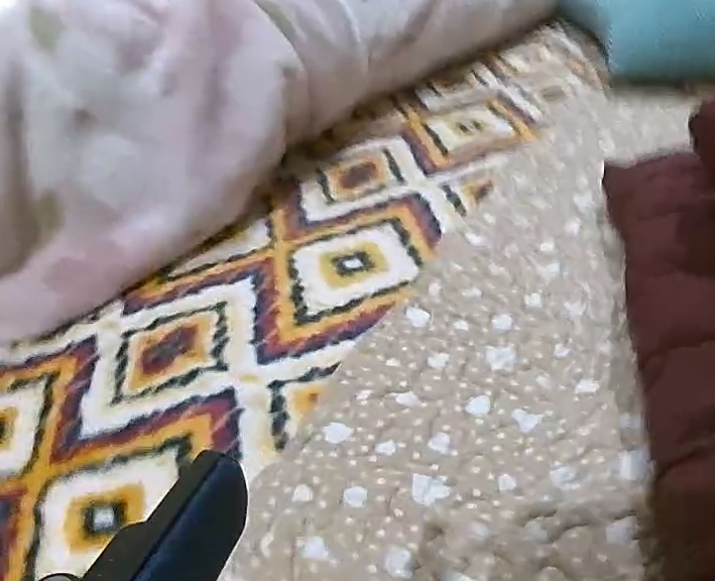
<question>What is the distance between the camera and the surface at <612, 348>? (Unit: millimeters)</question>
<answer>Around 323 millimeters.</answer>
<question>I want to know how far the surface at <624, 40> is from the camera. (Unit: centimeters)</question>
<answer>It's about 62.7 centimeters away.</answer>
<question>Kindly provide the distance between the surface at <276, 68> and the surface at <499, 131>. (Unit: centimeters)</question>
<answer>It comes to 25.1 centimeters.</answer>
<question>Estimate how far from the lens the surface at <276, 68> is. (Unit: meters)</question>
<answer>The camera is 0.441 meters from the surface at <276, 68>.</answer>
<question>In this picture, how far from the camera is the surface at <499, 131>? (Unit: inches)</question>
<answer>Approximately 23.2 inches.</answer>
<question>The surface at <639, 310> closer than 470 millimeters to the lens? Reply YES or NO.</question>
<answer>YES.</answer>
